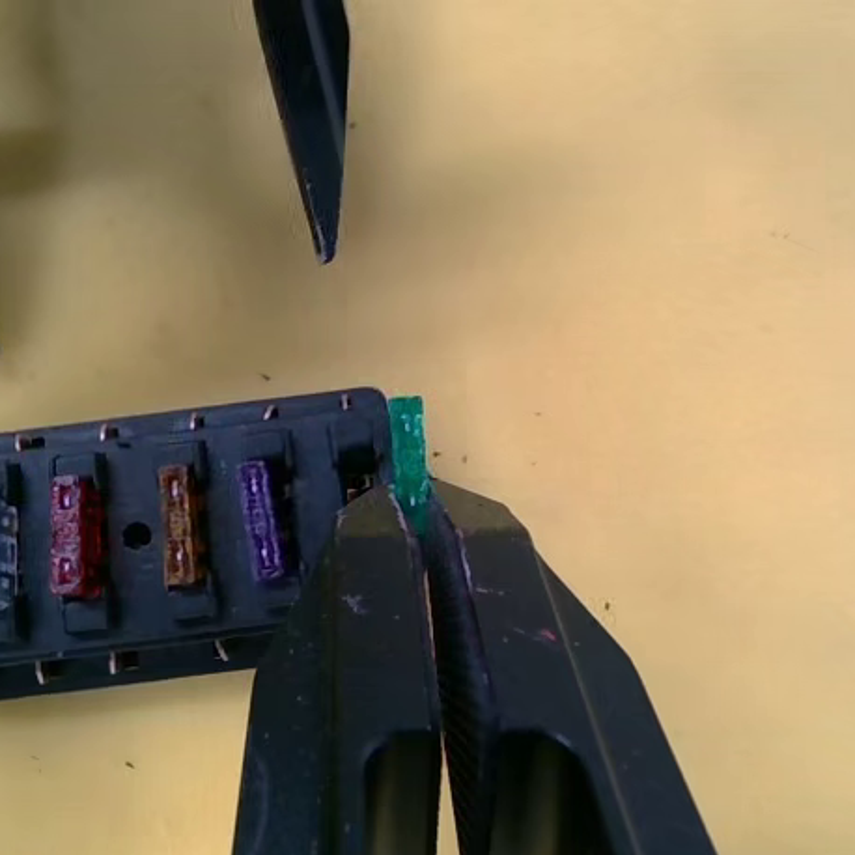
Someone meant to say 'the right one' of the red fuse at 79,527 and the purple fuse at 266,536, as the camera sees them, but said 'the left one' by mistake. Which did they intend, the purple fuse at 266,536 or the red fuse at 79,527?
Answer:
The purple fuse.
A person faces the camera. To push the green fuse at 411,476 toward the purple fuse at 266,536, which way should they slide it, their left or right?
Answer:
Right.
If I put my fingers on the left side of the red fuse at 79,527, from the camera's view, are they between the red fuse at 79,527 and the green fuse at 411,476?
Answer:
No.
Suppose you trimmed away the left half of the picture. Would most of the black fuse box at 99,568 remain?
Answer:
No.
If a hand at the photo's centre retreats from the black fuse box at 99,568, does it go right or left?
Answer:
Right.
